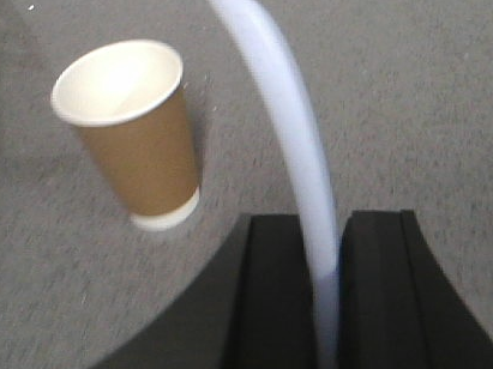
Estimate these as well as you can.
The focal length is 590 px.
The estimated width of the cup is 0.072 m.
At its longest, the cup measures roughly 0.142 m.
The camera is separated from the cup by 0.448 m.
